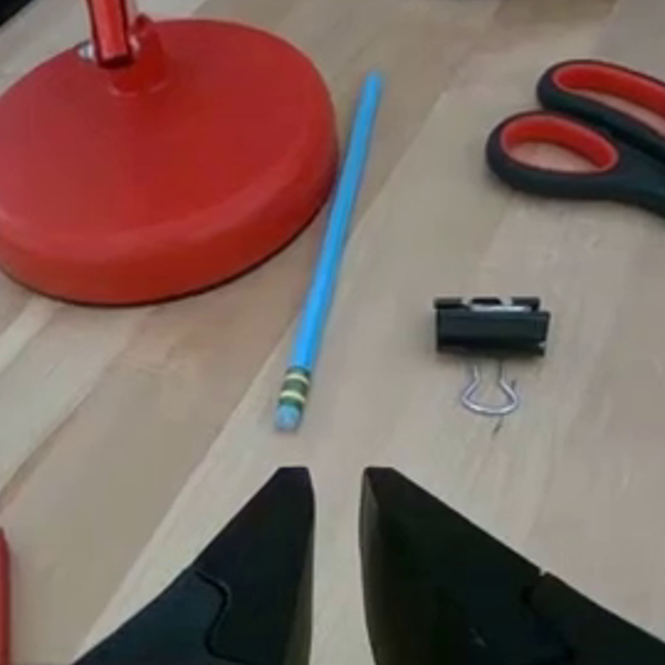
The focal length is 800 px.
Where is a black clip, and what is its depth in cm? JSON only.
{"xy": [488, 327], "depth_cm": 24.2}
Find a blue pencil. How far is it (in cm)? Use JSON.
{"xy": [332, 248], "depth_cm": 27.8}
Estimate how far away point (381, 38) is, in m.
0.36
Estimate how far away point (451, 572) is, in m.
0.07
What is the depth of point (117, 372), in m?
0.26
